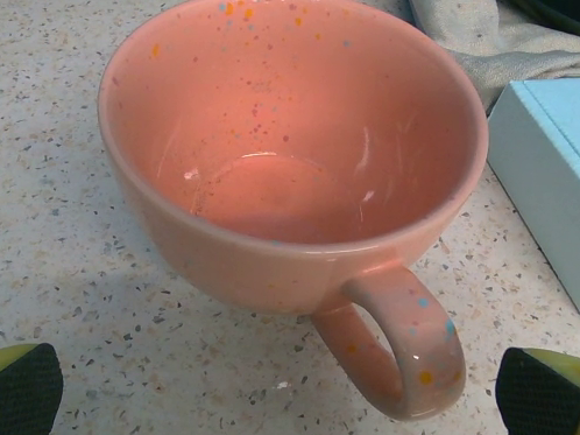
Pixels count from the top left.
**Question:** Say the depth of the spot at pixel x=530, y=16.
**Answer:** Close to 29.0 centimeters.

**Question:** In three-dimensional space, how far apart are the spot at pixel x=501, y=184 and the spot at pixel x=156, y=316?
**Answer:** Around 17.6 centimeters.

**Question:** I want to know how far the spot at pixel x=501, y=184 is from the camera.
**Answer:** 23.0 centimeters.

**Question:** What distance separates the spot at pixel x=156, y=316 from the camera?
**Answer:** The spot at pixel x=156, y=316 sits about 16.9 centimeters away.

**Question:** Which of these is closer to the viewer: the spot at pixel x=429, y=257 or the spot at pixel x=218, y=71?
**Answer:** the spot at pixel x=218, y=71

